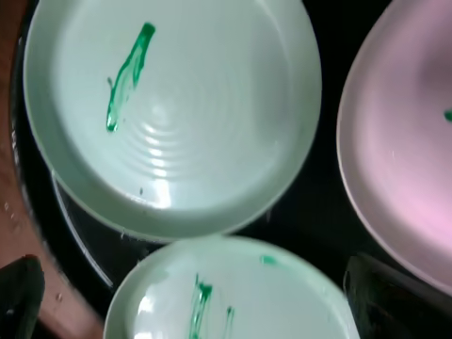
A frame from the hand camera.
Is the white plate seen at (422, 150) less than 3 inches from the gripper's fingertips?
no
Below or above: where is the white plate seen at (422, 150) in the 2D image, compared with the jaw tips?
above
